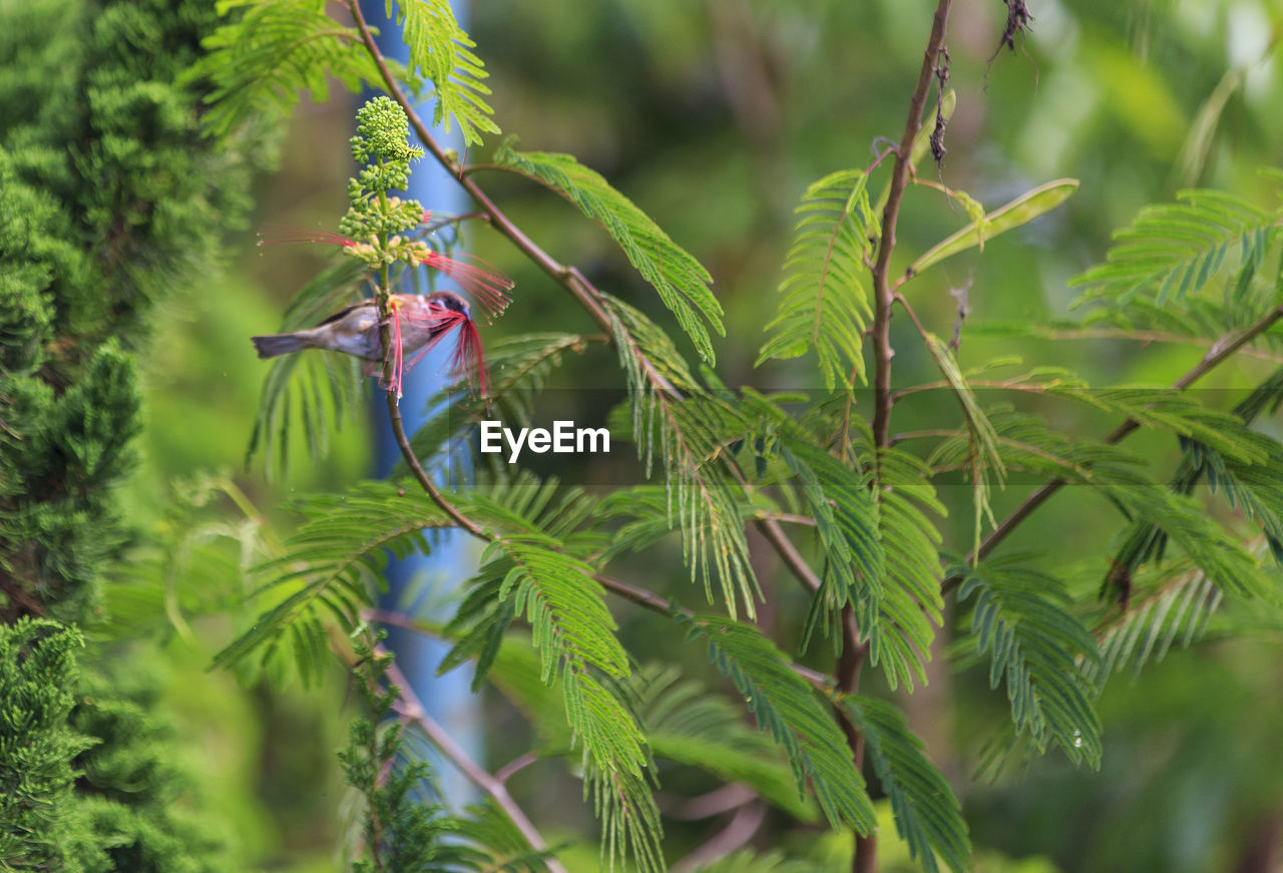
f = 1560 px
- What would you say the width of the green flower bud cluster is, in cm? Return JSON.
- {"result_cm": 3.3}
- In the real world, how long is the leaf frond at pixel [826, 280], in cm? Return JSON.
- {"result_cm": 10.5}
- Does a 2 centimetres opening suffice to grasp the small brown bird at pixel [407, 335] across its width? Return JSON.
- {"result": false}
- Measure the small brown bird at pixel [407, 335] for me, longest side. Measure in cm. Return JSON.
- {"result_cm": 10.5}
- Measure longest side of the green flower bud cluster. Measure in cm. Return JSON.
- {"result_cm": 7.3}
